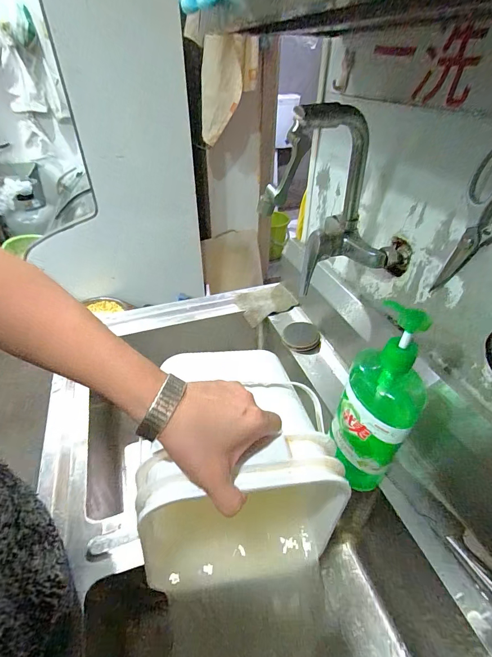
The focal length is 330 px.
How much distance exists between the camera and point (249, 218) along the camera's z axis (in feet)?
5.892

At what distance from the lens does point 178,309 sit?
85.2 centimetres

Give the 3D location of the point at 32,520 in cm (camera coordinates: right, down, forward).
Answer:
(-18.3, 16.5, 28.8)

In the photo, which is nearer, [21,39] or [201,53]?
[201,53]

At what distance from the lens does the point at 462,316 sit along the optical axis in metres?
0.451

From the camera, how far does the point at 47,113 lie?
210.9cm

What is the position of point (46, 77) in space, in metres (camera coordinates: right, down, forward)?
(-1.185, -1.489, 1.988)

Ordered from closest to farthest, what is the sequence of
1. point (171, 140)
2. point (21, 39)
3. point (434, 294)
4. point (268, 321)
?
point (434, 294) < point (268, 321) < point (171, 140) < point (21, 39)

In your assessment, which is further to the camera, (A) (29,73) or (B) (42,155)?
(B) (42,155)

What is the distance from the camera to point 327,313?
80.7 cm

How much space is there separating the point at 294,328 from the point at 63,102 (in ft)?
7.521

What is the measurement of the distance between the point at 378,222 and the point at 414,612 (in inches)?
25.25

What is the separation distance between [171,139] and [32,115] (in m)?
1.293

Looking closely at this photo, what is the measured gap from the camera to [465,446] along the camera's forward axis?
0.461 meters

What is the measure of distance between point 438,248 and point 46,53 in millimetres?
2480

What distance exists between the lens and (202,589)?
0.391 metres

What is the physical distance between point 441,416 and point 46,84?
8.709ft

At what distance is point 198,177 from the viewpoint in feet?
5.666

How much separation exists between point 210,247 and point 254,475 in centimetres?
171.8

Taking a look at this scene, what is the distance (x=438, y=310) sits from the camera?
48.4 centimetres

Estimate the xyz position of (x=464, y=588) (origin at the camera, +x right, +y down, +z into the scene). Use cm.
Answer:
(26.3, 31.3, 40.3)

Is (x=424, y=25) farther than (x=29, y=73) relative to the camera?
No

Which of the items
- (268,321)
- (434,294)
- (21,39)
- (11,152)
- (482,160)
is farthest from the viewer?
(11,152)
